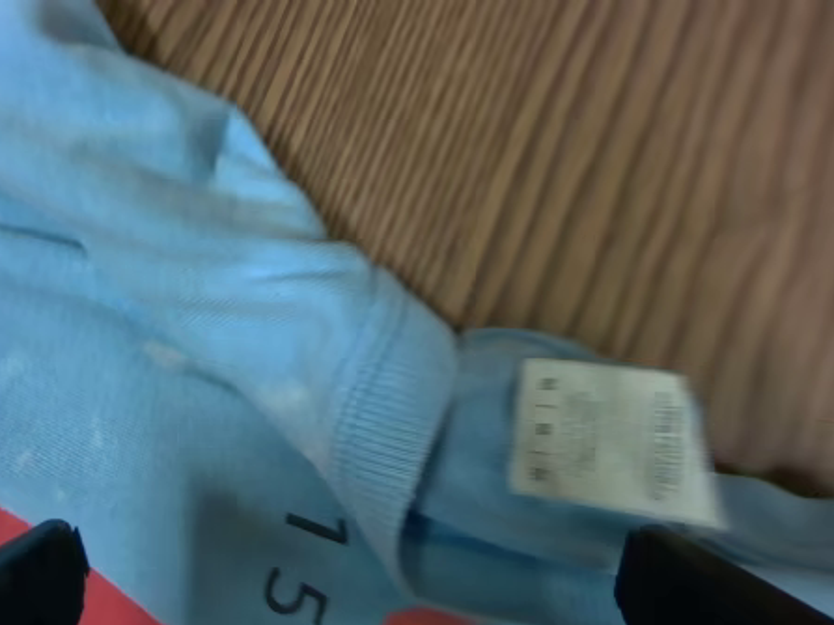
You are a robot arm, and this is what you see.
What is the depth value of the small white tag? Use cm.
~11.2 cm
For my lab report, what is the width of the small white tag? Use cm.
~3.3 cm
